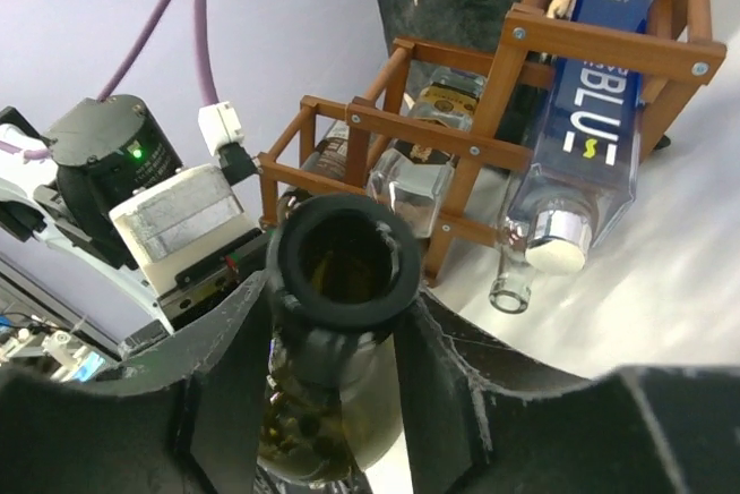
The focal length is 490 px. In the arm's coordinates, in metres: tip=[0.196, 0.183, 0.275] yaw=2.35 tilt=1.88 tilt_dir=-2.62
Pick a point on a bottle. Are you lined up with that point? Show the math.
Bottle: pixel (411, 176)
Spot straight below the gripper: below the image
Gap right in the image ≈ 0.005 m
Gap up in the image ≈ 0.264 m
Image right, in the arm's axes = (cos(yaw), sin(yaw)) = (cos(2.35), sin(2.35)) = (-0.703, 0.711)
Image up, in the arm's axes = (-sin(yaw), cos(yaw)) = (-0.711, -0.703)
Move = gap right · image right + gap up · image up = 0.005 · (-0.703, 0.711) + 0.264 · (-0.711, -0.703) = (-0.191, -0.182) m
Goal = tip + move = (0.196, 0.183) + (-0.191, -0.182) = (0.005, 0.001) m
Length of the move = √((-0.191)² + (-0.182)²) = 0.264 m
Lined up (within 0.02 m)? 0.264 ≥ 0.02, so no
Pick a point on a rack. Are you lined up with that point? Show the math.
Rack: pixel (677, 64)
Spot straight below the gripper: below the image
Gap right in the image ≈ 0.180 m
Gap up in the image ≈ 0.172 m
Image right, in the arm's axes = (cos(yaw), sin(yaw)) = (cos(2.35), sin(2.35)) = (-0.703, 0.711)
Image up, in the arm's axes = (-sin(yaw), cos(yaw)) = (-0.711, -0.703)
Move = gap right · image right + gap up · image up = 0.180 · (-0.703, 0.711) + 0.172 · (-0.711, -0.703) = (-0.249, 0.007) m
Goal = tip + move = (0.196, 0.183) + (-0.249, 0.007) = (-0.053, 0.190) m
Length of the move = √((-0.249)² + 0.007²) = 0.249 m
Lined up (within 0.02 m)? 0.249 ≥ 0.02, so no
